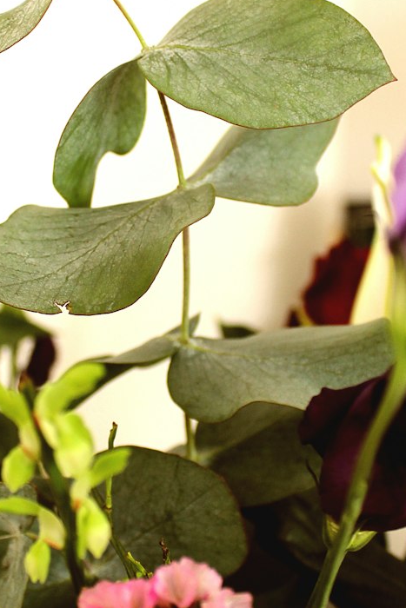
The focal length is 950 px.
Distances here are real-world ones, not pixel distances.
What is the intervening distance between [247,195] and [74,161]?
63 mm

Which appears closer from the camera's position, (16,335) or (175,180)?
(16,335)

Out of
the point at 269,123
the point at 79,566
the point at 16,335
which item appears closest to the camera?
the point at 79,566

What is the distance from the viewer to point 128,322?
2.03 ft

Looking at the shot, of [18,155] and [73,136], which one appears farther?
[18,155]

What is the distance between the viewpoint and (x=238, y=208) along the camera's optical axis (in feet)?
2.26

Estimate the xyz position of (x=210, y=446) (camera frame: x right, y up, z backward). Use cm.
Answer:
(0, -5, -36)

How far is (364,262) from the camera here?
572mm

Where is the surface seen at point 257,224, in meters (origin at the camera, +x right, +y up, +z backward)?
(0.04, 0.06, -0.73)

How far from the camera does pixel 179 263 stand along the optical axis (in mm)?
642

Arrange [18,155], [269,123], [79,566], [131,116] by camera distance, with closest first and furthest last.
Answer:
[79,566], [269,123], [131,116], [18,155]

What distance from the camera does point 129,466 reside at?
299 mm

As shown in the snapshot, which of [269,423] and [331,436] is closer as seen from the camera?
[331,436]

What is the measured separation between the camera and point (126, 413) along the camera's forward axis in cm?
62

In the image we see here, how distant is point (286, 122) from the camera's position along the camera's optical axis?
0.27 m

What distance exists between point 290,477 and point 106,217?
0.11m

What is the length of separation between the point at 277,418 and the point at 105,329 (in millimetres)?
289

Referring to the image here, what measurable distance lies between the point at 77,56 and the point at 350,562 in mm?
388

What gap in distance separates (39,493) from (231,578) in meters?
0.10

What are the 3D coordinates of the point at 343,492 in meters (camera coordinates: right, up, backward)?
(0.04, -0.05, -0.24)

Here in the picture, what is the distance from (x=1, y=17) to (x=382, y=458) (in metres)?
0.17

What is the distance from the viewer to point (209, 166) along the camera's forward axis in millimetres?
355

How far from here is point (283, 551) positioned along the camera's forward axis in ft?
1.10
